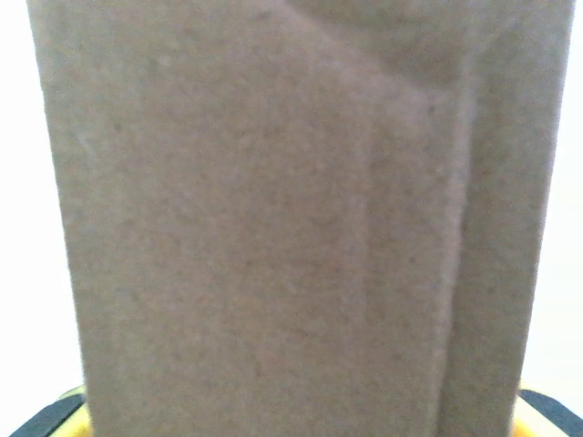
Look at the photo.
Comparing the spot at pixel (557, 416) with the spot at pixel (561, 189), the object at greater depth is the spot at pixel (561, 189).
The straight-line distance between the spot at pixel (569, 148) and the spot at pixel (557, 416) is 39.1 centimetres.
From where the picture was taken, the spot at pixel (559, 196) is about 36.5 centimetres away.
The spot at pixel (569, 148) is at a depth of 35.3 centimetres.
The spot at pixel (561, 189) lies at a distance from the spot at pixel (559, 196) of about 0.7 centimetres.
